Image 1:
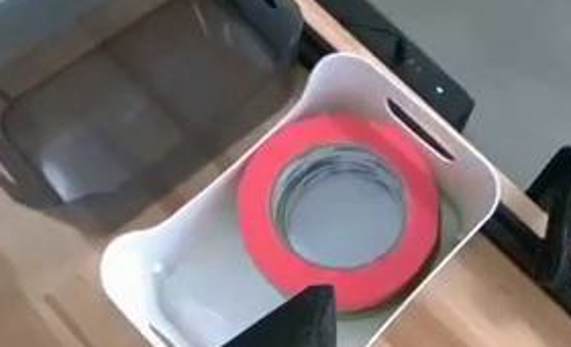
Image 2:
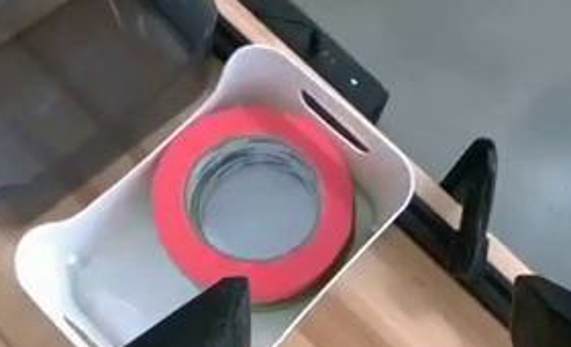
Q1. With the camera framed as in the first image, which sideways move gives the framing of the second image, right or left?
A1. right

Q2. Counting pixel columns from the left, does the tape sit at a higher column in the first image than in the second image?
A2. yes

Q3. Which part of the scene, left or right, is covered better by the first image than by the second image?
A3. left

